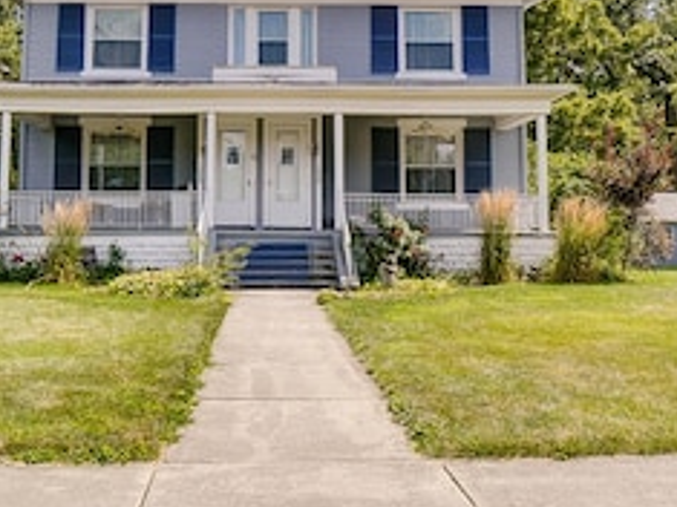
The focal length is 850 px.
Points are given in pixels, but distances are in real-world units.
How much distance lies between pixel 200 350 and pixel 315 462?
378cm

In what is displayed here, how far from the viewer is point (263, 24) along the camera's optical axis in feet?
63.5

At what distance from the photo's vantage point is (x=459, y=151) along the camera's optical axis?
786 inches

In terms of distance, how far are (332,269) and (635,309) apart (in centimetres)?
610

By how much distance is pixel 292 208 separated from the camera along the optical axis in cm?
1924

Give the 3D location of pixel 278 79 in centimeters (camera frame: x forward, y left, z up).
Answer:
(1887, 137, 397)

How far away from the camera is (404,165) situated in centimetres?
1979

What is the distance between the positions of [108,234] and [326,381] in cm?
1018

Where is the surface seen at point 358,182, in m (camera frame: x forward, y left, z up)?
(19.69, -0.44, 1.69)

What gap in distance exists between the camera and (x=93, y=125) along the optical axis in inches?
753

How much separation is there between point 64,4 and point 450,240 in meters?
10.2

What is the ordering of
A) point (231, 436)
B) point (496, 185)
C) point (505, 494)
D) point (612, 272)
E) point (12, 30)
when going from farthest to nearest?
point (12, 30)
point (496, 185)
point (612, 272)
point (231, 436)
point (505, 494)

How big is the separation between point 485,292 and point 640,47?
82.7 ft

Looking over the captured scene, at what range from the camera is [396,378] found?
25.7 ft

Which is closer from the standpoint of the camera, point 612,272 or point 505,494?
point 505,494

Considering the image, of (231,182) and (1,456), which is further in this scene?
(231,182)

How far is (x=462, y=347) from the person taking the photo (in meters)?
9.35

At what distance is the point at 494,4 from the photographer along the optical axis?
1954 cm

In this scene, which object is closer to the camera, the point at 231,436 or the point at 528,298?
the point at 231,436

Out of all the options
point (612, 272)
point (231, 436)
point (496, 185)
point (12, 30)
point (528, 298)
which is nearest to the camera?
point (231, 436)

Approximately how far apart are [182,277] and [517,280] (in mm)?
6422

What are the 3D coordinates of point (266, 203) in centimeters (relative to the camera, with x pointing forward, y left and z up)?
(1922, 164, 120)

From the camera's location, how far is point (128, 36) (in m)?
19.0
